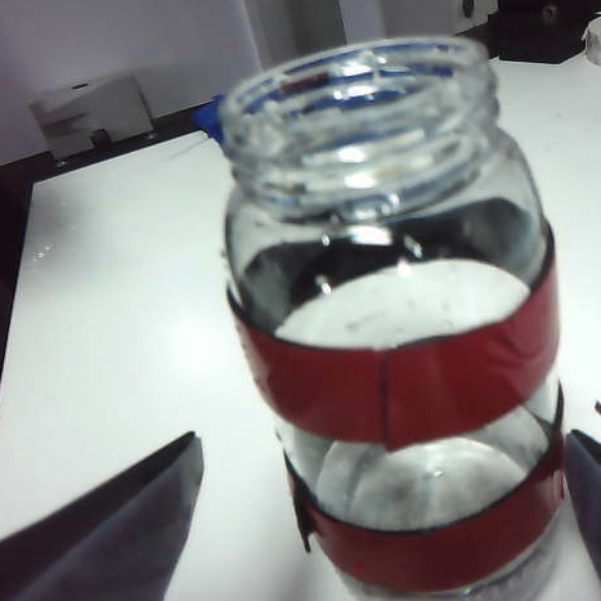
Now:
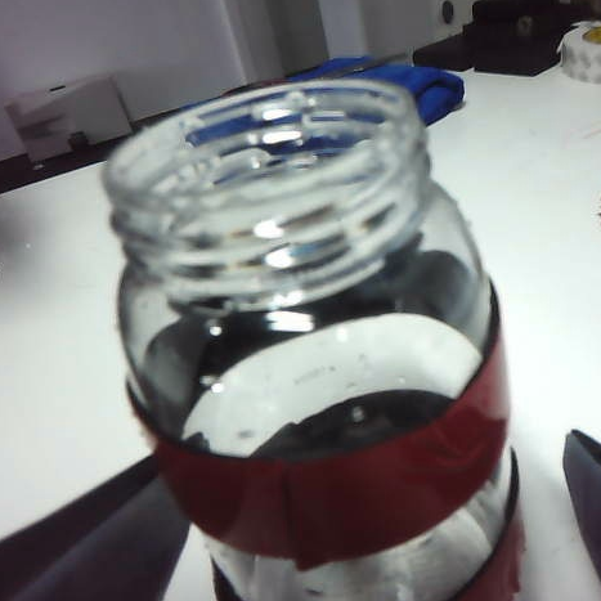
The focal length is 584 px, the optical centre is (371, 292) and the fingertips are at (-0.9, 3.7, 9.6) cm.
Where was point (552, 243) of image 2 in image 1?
[580, 218]
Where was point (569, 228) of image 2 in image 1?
[595, 204]
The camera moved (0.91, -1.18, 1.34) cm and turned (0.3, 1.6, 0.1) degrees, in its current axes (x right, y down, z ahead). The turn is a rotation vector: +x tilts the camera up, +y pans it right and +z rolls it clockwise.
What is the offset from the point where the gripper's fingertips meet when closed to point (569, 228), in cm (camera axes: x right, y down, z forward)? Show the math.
In image 1: (595, 204)
Lens distortion: small
Without the rotation = (595, 204) rotated by (-0.3, -1.6, -0.1) degrees = (576, 208)
Shift in y = 208 - 228 = -20 px
Pixels from centre = 208 - 292 = -84 px
Depth = (focal length * move down - pixels from centre * move ahead) / shift = (584 * (-1.18) - (-84) * 1.34) / (-20) = (-689.12 - (-112.56)) / (-20) = -576.56 / (-20) = 28.8 cm
Right of the camera = (x - centre x) * depth / focal length = (569 - 371) * 28.8 / 584 = 9.8 cm
Down from the camera = (y - centre y) * depth / focal length = (228 - 292) * 28.8 / 584 = -3.2 cm
From the fingertips = (right, down, depth) - fingertips = (9.8, -3.2, 28.8) - (-0.9, 3.7, 9.6) = (10.7, -6.9, 19.2) cm
Between the fingers? no
